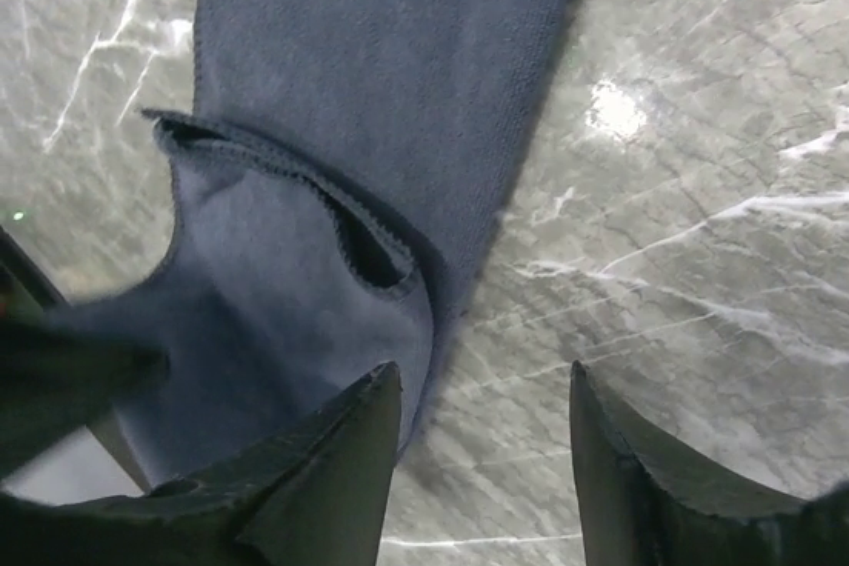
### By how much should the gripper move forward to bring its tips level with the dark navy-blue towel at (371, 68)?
Approximately 10.5 cm

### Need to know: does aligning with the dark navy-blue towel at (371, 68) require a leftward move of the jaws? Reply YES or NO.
YES

